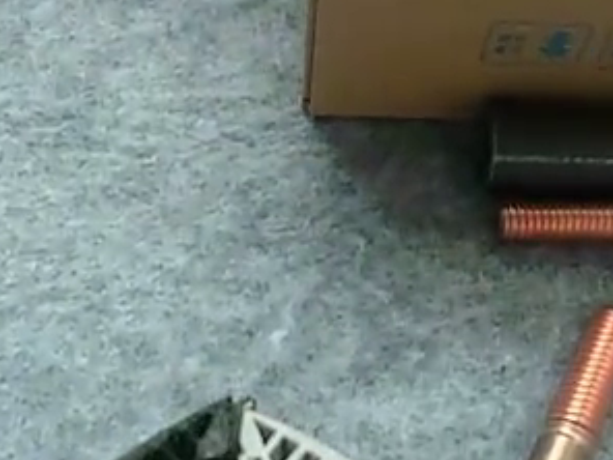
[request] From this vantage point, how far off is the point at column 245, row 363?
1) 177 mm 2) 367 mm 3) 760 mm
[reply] 1) 177 mm
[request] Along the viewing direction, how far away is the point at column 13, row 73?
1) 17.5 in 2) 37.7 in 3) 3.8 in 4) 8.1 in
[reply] 4) 8.1 in
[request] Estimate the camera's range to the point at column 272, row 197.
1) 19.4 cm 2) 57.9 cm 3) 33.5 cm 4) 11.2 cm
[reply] 1) 19.4 cm
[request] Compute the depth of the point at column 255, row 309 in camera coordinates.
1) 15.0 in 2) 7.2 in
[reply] 2) 7.2 in
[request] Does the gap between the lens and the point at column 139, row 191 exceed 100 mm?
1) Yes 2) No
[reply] 1) Yes
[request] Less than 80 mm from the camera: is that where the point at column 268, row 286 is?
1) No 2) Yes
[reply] 1) No
